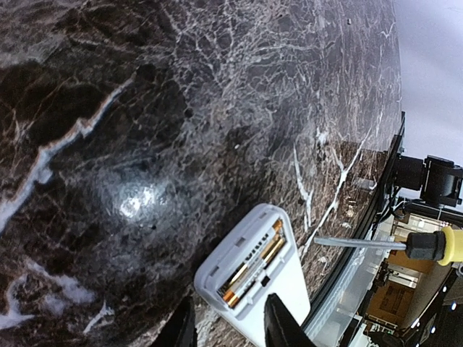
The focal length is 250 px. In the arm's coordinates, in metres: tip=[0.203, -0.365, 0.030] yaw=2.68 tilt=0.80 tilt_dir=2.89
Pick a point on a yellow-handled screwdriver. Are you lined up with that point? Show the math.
Yellow-handled screwdriver: at (428, 247)
Where the gripper would land if it went straight down: (221, 299)
Gap right in the picture ≈ 0.062 m
Gap up in the picture ≈ 0.020 m
Picture right, in the arm's axes = (cos(yaw), sin(yaw)) = (cos(2.68), sin(2.68)) = (-0.895, 0.445)
Picture up, in the arm's axes = (-sin(yaw), cos(yaw)) = (-0.445, -0.895)
Move = gap right × picture right + gap up × picture up = 0.062 × (-0.895, 0.445) + 0.020 × (-0.445, -0.895) = (-0.064, 0.010) m
Target = tip + move = (0.203, -0.365) + (-0.064, 0.010) = (0.139, -0.355) m
Length of the move = √((-0.064)² + 0.010²) = 0.065 m
Lined up (within 0.02 m)? 0.065 ≥ 0.02, so no
